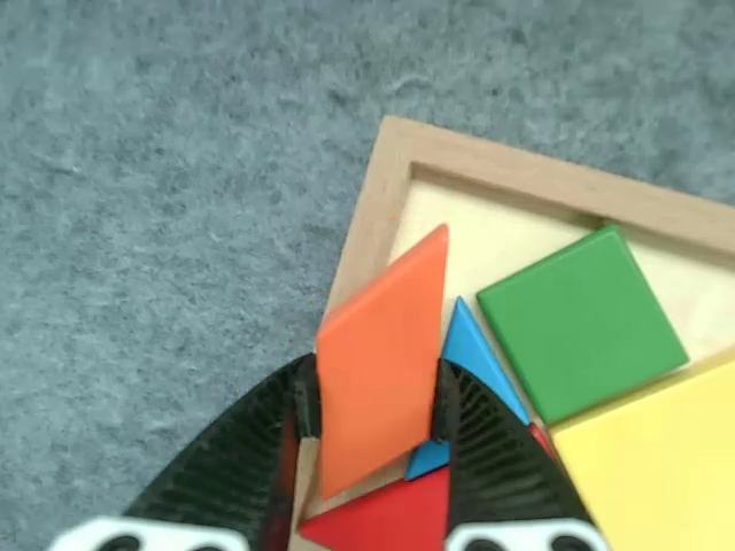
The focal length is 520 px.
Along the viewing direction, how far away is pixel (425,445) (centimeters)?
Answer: around 12.8 cm
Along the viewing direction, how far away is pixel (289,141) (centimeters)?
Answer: around 14.2 cm
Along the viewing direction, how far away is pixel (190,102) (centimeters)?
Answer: around 14.7 cm
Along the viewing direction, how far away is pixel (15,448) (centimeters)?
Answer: around 16.5 cm
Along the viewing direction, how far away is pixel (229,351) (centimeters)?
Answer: around 14.8 cm
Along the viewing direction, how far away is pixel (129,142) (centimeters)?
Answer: around 15.1 cm
